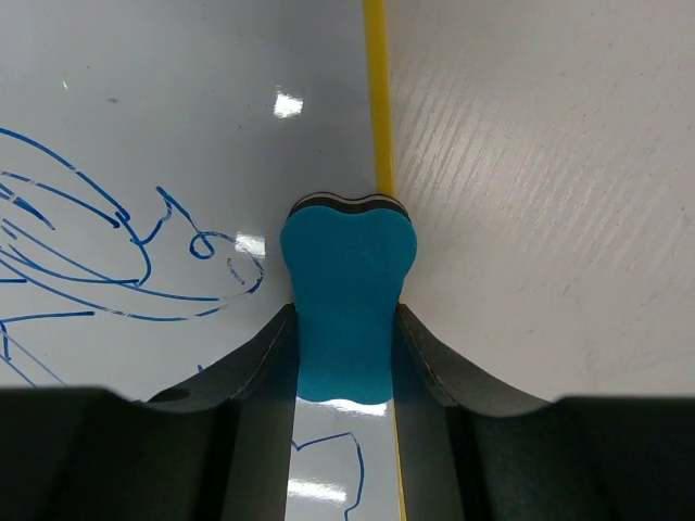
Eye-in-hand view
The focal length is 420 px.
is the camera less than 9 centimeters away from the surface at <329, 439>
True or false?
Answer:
false
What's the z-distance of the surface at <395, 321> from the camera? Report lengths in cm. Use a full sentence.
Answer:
The surface at <395, 321> lies at roughly 13.2 centimeters from the camera.
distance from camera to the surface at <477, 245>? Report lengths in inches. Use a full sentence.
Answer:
The estimated depth of the surface at <477, 245> from the camera is 6.0 inches.
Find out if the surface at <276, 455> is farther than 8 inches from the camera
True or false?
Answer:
false
